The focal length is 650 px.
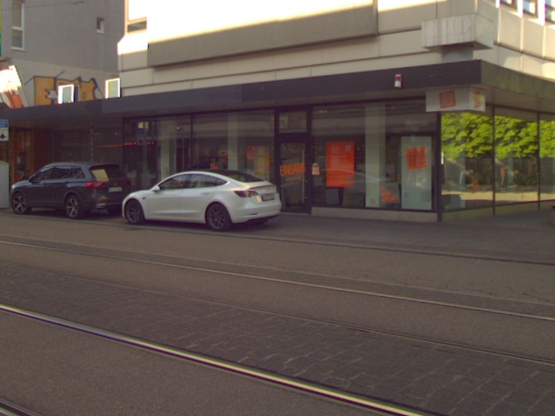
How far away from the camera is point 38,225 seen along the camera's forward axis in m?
16.1

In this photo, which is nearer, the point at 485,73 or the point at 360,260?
the point at 360,260

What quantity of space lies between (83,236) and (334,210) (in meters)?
7.68

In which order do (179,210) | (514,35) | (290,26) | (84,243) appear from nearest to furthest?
1. (84,243)
2. (179,210)
3. (290,26)
4. (514,35)

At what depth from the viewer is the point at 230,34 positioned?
1985 centimetres

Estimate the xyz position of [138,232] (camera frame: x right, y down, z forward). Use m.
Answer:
(-3.21, 0.55, 14.73)

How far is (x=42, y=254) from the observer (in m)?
9.65

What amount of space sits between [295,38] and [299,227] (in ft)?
19.3

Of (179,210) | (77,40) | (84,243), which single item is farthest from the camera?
(77,40)

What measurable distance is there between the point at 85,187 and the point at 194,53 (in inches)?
229

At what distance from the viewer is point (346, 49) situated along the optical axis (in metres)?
18.0

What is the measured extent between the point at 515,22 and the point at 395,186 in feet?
22.2

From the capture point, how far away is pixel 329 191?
854 inches

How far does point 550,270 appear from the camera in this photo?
9.86 m

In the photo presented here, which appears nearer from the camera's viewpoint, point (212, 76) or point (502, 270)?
point (502, 270)

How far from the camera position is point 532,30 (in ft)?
69.5

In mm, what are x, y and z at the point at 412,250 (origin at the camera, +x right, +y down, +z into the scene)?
(2432, 732, 12301)

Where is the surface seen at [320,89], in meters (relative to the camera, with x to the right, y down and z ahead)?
(1.07, -2.88, 16.31)

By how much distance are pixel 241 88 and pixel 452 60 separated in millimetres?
5829

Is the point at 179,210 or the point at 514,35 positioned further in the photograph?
the point at 514,35

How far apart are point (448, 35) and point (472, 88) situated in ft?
4.21

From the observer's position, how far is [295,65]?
62.5 ft

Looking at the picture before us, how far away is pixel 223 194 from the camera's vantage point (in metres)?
15.3
